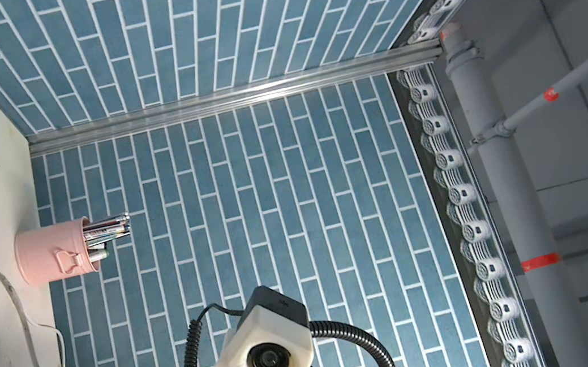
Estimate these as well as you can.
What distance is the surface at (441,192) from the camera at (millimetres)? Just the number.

924

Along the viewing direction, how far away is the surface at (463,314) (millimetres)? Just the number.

848

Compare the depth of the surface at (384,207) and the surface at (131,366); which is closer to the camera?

surface at (131,366)

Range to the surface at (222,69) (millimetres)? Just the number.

813

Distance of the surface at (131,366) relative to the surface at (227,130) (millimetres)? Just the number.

515

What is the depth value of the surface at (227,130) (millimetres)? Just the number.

865

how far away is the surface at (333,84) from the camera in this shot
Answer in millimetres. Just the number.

953

